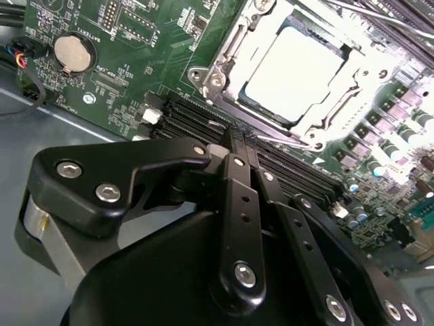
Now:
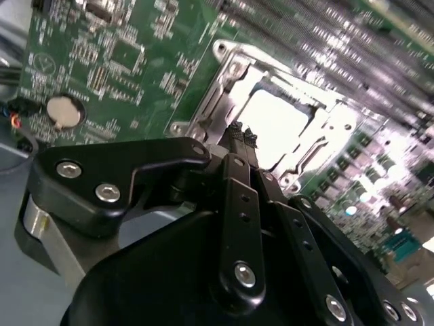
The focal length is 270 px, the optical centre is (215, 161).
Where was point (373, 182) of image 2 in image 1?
[406, 139]
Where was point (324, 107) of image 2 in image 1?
[359, 49]
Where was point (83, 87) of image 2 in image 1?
[94, 25]
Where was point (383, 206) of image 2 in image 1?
[413, 168]
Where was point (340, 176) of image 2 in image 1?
[370, 132]
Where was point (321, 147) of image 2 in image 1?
[352, 97]
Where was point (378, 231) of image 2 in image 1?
[406, 196]
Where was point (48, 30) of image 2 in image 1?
out of view
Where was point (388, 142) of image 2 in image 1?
[426, 93]
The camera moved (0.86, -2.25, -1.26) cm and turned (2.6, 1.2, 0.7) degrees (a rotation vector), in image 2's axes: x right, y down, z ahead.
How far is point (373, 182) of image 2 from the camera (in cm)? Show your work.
Same point in image 1: (406, 139)
Lens distortion: small
With the camera's turn undone = (406, 139) rotated by (-2.6, -1.2, -0.7) degrees = (397, 149)
Disparity in y = 149 − 182 = -33 px
Pixels from centre = 149 − 161 = -12 px
Depth = (focal length × move down − pixels from centre × move ahead) / disparity = (270 × (-2.25) − (-12) × (-1.26)) / (-33) = (-607.5 − 15.12) / (-33) = -622.62 / (-33) = 18.9 cm
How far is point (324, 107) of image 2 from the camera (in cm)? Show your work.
Same point in image 1: (359, 49)
Lens distortion: small
With the camera's turn undone = (359, 49) rotated by (-2.6, -1.2, -0.7) degrees = (348, 63)
Disparity in y = 63 − 107 = -44 px
Pixels from centre = 63 − 161 = -98 px
Depth = (focal length × move down − pixels from centre × move ahead) / disparity = (270 × (-2.25) − (-98) × (-1.26)) / (-44) = (-607.5 − 123.48) / (-44) = -730.98 / (-44) = 16.6 cm
